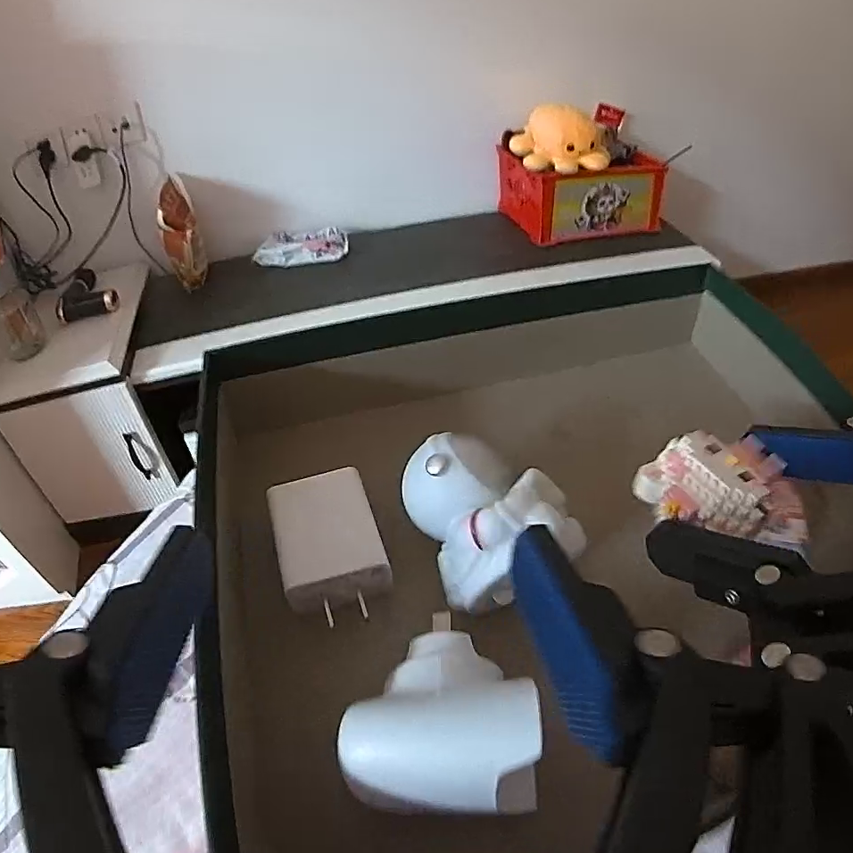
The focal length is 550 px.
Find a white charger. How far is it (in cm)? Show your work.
Location: (329, 540)
Opposite edges: (277, 562), (380, 534)
Span in pixels = sqrt((380 - 277)^2 + (562 - 534)^2) = 107 px
True span ≈ 4.0 cm
Distance from the camera = focal length * true span / span in pixels = 550 * 4.0 / 107 = 20.6 cm
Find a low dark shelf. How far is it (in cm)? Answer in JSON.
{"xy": [423, 268], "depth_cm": 102.0}
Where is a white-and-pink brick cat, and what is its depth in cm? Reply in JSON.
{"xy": [717, 491], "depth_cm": 13.5}
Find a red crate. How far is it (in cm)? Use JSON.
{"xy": [583, 196], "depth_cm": 98.2}
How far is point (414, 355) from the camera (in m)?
0.262
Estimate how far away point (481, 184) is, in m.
1.155
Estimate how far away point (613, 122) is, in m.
1.062
